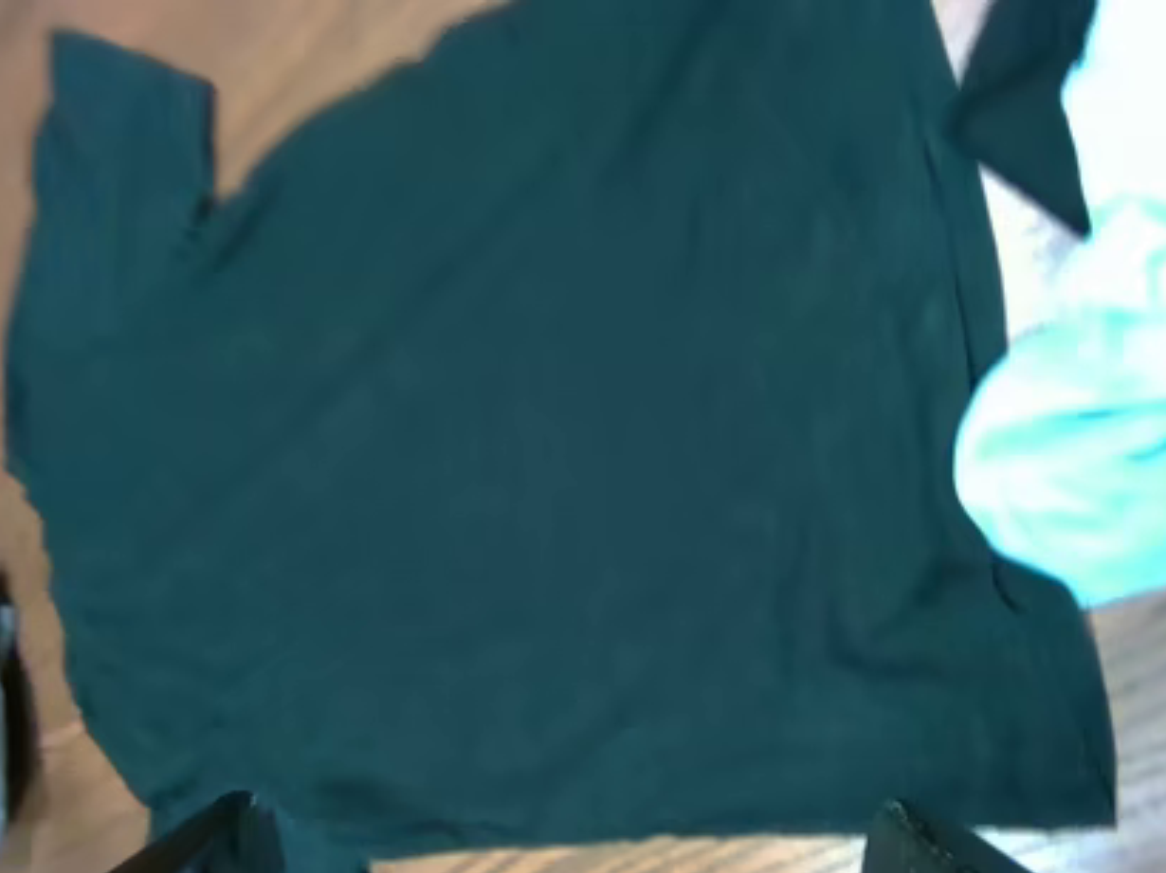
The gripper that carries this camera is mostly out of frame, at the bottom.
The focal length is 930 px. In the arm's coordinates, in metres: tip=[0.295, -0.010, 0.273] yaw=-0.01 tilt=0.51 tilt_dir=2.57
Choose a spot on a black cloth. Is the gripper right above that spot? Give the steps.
Black cloth: at (484, 408)
Where the gripper would land: (894, 490)
Offset right in the image ≈ -0.181 m
Offset up in the image ≈ 0.024 m
Image right, in the arm's axes = (cos(yaw), sin(yaw)) = (cos(-0.01), sin(-0.01)) = (1.000, -0.010)
Image up, in the arm's axes = (-sin(yaw), cos(yaw)) = (0.010, 1.000)
Move = offset right * image right + offset up * image up = -0.181 * (1.000, -0.010) + 0.024 * (0.010, 1.000) = (-0.181, 0.026) m
Target = tip + move = (0.295, -0.010) + (-0.181, 0.026) = (0.114, 0.016) m
Length of the move = sqrt((-0.181)^2 + 0.026^2) = 0.183 m
Lined up (within 0.02 m)? 0.183 >= 0.02, so no
